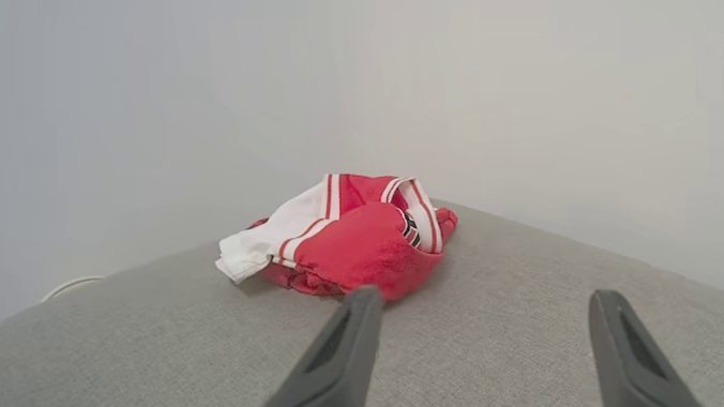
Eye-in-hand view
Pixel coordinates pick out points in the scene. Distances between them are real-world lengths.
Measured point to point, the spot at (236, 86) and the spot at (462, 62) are 45.9 centimetres apart.
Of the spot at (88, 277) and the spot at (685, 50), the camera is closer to the spot at (685, 50).
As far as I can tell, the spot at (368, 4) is 91.8 centimetres from the camera.
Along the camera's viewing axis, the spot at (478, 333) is 35.9 centimetres out.
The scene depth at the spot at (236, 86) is 104.9 centimetres.
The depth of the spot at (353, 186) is 52.2 centimetres.
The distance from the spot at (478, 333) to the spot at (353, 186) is 21.2 centimetres.
